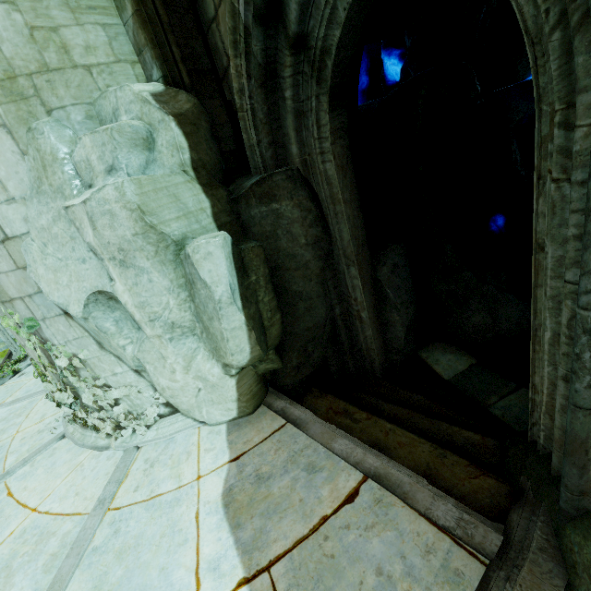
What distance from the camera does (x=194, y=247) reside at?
3.32 meters

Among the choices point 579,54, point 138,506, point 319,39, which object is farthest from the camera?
point 138,506

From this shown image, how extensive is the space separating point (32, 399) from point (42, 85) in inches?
304

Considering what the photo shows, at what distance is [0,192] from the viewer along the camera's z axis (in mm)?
3611

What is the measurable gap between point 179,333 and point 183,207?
65.7 inches

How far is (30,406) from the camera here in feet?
24.1

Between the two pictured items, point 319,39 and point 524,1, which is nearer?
point 524,1

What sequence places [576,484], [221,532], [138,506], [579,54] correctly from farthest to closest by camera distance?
1. [138,506]
2. [221,532]
3. [576,484]
4. [579,54]

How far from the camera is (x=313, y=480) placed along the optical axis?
3539 millimetres

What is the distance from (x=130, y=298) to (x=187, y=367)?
1259 mm

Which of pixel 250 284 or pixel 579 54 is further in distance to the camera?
pixel 250 284

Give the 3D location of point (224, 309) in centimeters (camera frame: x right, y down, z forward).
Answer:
(-84, 17, 353)

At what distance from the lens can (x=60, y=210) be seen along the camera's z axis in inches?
142

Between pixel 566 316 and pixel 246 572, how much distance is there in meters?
3.57

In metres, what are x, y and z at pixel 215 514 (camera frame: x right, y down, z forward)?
(-0.95, 2.61, 3.51)

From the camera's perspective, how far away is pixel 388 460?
141 inches

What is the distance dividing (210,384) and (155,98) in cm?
384

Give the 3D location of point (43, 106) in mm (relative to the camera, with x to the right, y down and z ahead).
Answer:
(-2922, -2193, 3432)

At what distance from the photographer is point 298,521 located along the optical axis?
125 inches

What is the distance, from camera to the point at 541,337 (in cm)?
241

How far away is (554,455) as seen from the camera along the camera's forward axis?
2486 mm

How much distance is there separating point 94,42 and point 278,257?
3342 millimetres
